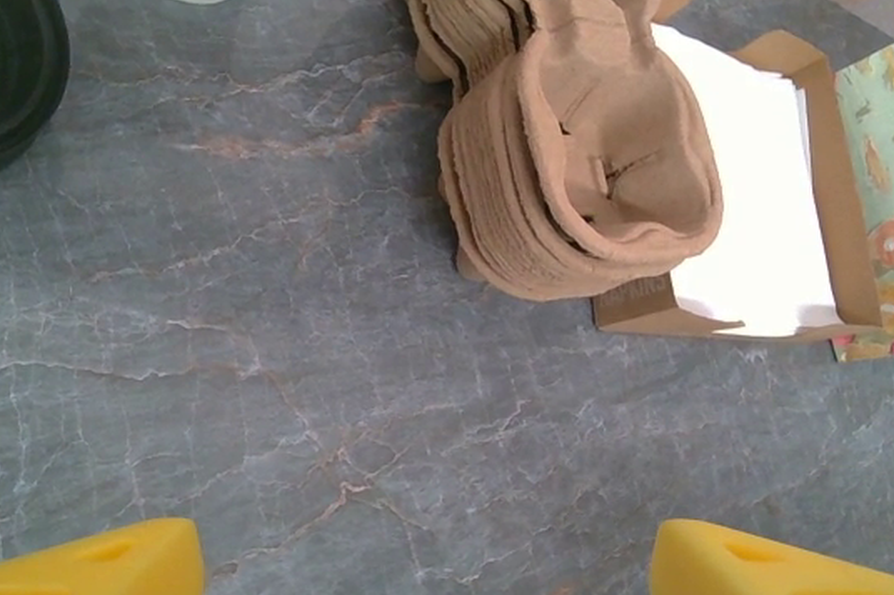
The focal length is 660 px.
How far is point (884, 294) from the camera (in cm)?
46.8
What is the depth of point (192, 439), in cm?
26.3
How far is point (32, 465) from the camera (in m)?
0.235
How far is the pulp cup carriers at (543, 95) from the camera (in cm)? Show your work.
Physical span ≈ 10.7 cm
Opposite edges: (448, 112), (680, 71)
Apparent span = sqrt((680 - 448)^2 + (112 - 71)^2) = 236 px
Distance = focal length * physical span / apparent span = 660 * 10.7 / 236 = 29.9 cm
